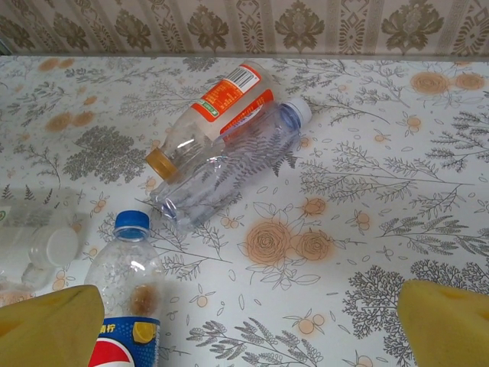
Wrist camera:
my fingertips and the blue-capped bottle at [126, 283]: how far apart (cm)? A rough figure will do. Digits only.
19
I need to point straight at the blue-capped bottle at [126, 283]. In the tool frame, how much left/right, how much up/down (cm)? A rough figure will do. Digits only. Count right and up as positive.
-10, -10
